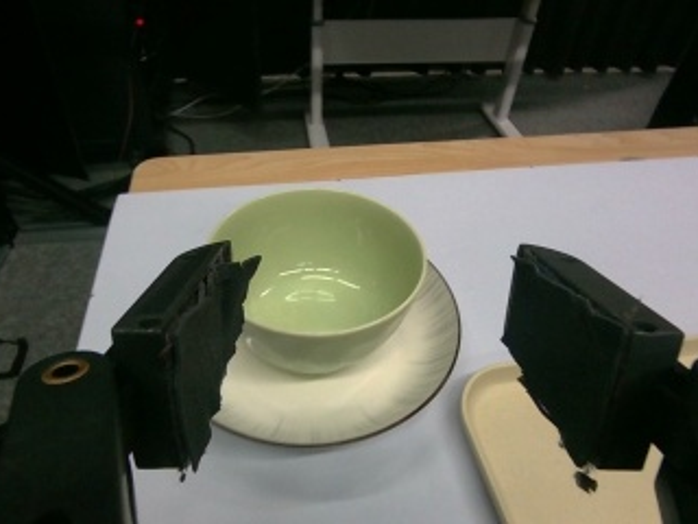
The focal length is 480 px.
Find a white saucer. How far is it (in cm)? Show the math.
Position in the image: (286, 409)
Endpoints: (220, 425), (458, 326)
Apparent span = sqrt((458 - 220)^2 + (425 - 326)^2) = 258 px
Actual span ≈ 14.5 cm
Distance = focal length * actual span / apparent span = 480 * 14.5 / 258 = 27.0 cm
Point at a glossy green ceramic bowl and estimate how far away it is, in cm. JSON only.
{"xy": [334, 287], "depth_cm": 32.2}
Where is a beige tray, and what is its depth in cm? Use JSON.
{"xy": [526, 466], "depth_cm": 24.8}
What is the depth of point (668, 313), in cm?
33.6
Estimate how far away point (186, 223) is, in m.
0.39
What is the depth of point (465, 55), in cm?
172.6
